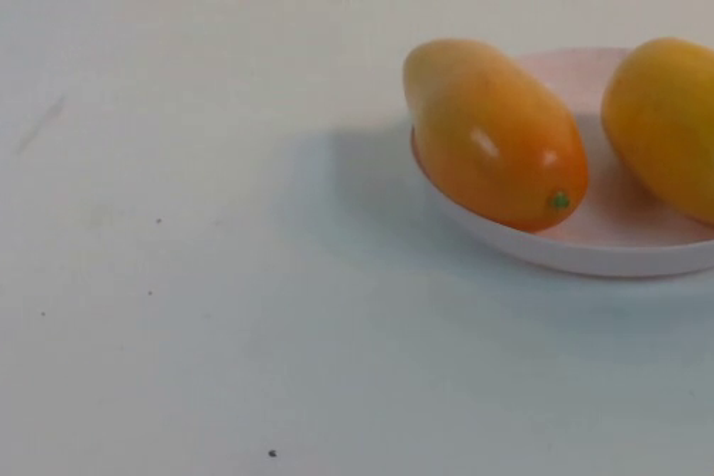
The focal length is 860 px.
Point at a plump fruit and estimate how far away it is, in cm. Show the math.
Position in the image: (497, 141)
Opposite edges: (444, 192), (534, 79)
Size in the image = sqrt((534 - 444)^2 + (192 - 79)^2) = 144 px
Physical size: about 6.0 cm
Depth = focal length * physical size / size in the image = 860 * 6.0 / 144 = 35.8 cm
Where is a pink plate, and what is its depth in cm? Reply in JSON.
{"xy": [622, 233], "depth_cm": 36.8}
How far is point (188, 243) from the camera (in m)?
0.372
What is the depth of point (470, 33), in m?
0.537
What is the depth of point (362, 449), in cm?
28.3
